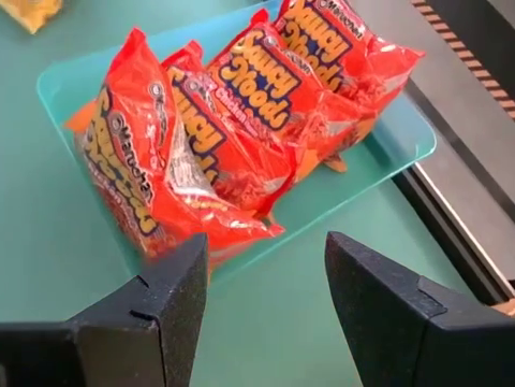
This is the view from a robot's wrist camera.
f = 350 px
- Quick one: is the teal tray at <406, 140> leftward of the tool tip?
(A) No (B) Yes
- (A) No
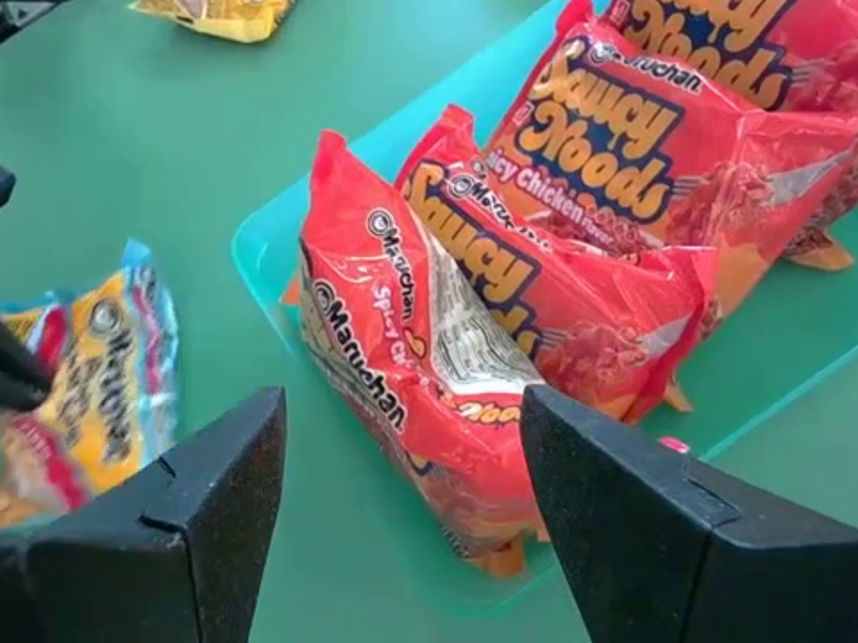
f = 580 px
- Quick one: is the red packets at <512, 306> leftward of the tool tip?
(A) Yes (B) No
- (B) No
